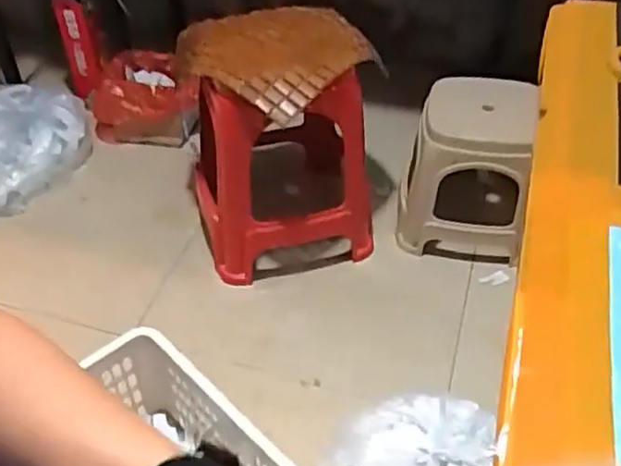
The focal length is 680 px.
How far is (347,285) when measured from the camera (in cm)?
140.9

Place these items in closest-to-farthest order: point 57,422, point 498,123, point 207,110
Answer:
point 57,422 < point 207,110 < point 498,123

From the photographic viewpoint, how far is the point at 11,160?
1.505 m

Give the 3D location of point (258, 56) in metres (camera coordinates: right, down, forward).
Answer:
(-0.098, -0.328, 1.276)

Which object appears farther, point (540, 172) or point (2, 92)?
point (2, 92)

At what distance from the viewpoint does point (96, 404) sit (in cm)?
28.2

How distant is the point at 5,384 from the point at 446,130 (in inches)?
47.06

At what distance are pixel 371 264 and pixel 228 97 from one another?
0.506 meters

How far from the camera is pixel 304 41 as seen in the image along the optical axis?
1.233 meters

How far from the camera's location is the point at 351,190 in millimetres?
1349

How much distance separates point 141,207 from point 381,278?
0.601m

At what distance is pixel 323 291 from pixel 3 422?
1130 mm

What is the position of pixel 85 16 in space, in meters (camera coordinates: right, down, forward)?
(-0.545, -0.524, 1.632)

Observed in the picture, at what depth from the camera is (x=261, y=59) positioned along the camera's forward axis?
1.272m

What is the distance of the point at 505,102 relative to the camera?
137.9 centimetres

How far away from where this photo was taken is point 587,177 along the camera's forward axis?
1.389 ft

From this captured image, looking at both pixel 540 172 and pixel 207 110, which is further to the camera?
pixel 207 110

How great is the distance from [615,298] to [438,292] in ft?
3.403

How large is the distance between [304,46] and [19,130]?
0.760m

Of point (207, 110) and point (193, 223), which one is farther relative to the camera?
point (193, 223)

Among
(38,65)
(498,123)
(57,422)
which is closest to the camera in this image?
(57,422)

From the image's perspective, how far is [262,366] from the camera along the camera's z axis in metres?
1.248

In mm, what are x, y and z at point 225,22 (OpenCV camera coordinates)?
(-161, -393, 1278)
